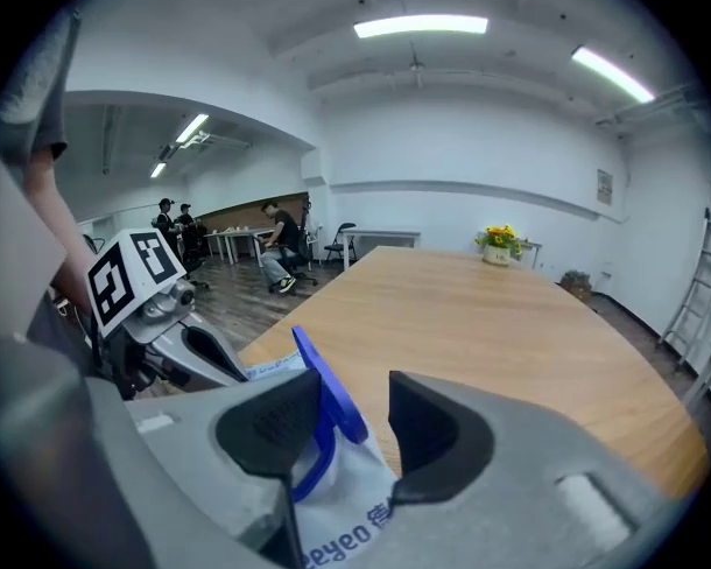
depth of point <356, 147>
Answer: 2.40 metres
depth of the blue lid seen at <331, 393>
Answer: 0.09 metres
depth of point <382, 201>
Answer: 2.69 metres
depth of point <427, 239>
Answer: 2.68 metres
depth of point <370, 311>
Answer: 0.33 metres
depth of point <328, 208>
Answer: 2.94 metres
